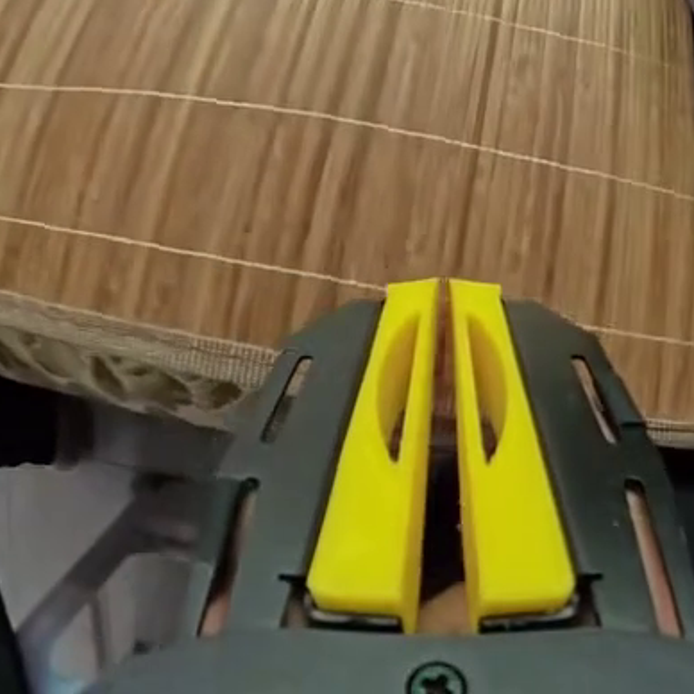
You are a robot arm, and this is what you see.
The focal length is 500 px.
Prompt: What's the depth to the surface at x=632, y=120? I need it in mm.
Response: 192 millimetres

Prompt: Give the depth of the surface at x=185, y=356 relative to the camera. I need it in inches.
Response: 8 inches

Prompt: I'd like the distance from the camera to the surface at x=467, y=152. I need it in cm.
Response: 20 centimetres

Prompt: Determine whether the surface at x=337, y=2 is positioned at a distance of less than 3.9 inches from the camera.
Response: No

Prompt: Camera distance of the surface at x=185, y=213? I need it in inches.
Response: 8 inches

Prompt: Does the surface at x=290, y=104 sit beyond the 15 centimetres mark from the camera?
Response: Yes

